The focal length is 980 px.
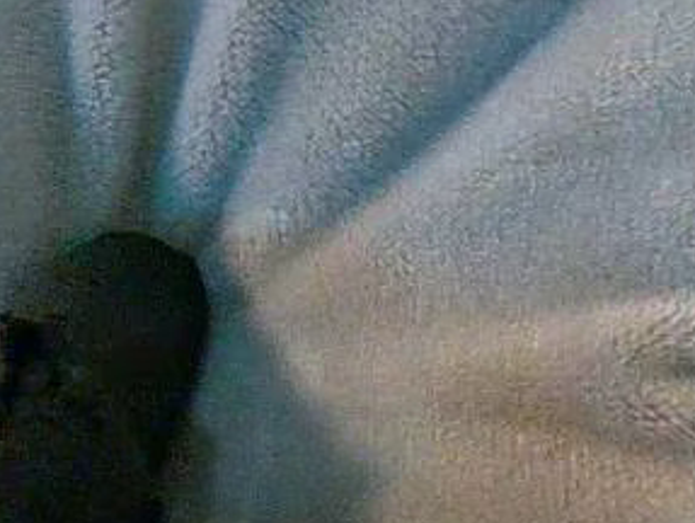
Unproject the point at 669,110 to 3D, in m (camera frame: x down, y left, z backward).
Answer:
(-0.012, -0.025, -0.075)

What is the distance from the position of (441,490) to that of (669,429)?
0.019 meters

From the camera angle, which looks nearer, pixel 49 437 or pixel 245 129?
pixel 49 437

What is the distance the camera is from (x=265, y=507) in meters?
0.085

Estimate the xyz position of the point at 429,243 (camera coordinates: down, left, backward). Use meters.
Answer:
(-0.002, -0.007, -0.087)

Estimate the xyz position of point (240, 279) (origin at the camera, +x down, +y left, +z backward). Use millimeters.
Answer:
(2, 10, -96)

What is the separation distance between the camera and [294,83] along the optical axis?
90 millimetres

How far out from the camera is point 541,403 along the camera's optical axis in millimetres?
79

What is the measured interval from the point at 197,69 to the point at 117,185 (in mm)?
14

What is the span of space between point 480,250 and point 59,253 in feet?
0.132

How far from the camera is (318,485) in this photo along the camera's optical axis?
0.282ft

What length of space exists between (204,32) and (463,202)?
0.095 feet

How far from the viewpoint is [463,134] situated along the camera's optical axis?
8.6 centimetres

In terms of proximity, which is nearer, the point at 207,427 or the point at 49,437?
the point at 49,437

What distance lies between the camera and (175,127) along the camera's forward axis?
0.095 m

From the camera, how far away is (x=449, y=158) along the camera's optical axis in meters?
0.086

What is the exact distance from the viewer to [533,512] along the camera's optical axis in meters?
0.079

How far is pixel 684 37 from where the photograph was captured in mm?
75
